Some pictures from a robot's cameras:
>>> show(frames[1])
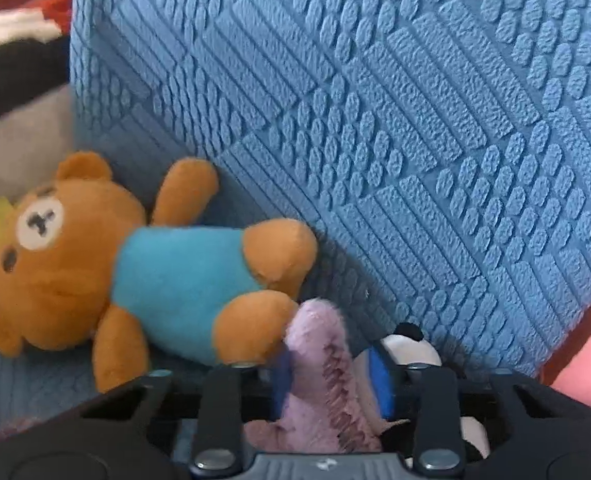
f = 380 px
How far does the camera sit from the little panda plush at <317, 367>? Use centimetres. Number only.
11.9
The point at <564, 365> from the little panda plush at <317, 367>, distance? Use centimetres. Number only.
14.1
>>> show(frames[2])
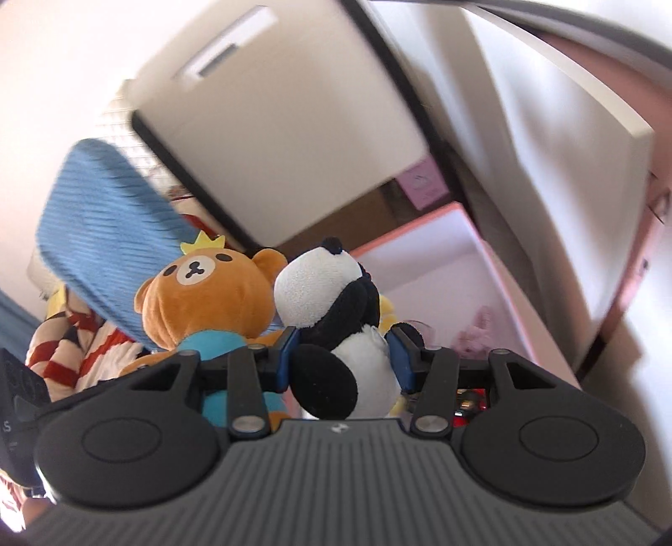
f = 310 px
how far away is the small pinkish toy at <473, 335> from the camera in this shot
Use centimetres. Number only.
34.2
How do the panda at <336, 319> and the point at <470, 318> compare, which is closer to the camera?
panda at <336, 319>
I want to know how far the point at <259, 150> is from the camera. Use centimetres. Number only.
38.4
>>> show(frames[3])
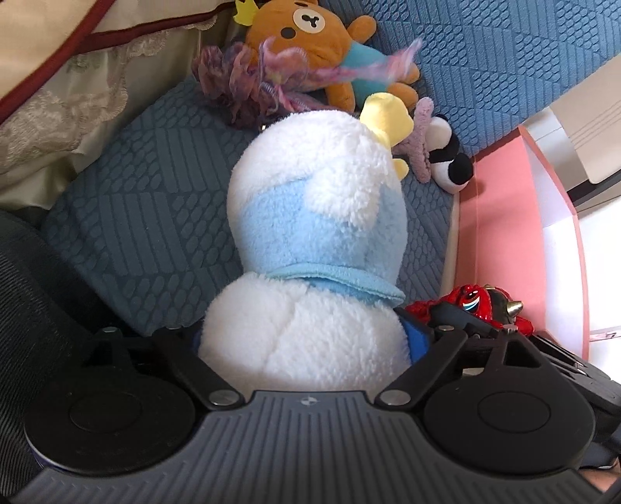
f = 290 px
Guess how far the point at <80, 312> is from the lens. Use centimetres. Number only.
15.6
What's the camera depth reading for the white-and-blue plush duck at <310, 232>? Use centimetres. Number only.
10.3
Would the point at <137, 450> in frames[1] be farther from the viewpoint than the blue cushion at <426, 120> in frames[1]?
No.
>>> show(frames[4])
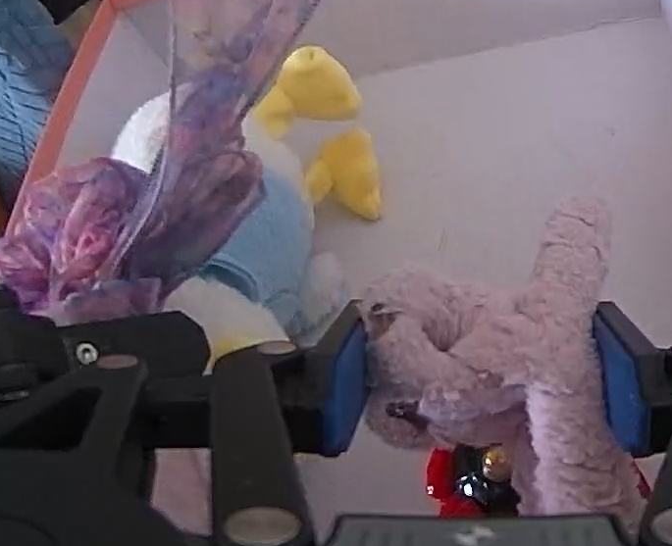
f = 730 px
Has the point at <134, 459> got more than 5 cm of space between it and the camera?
Yes.
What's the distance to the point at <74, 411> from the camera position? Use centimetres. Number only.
9.0
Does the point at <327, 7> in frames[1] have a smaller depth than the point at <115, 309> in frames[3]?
Yes.
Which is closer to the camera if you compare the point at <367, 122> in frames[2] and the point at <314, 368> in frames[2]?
point at <314, 368> in frames[2]
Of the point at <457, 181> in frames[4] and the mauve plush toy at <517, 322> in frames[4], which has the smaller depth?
mauve plush toy at <517, 322> in frames[4]
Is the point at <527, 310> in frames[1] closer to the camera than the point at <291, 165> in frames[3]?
No.
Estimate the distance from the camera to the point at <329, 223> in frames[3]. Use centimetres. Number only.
10.3
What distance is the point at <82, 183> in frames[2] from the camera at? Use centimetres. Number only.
27.9
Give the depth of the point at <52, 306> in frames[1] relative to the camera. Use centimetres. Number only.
16.7
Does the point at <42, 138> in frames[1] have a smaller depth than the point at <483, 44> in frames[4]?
Yes.
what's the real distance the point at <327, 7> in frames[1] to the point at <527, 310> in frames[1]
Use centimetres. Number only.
16.6
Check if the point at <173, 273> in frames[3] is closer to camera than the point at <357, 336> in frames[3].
No.
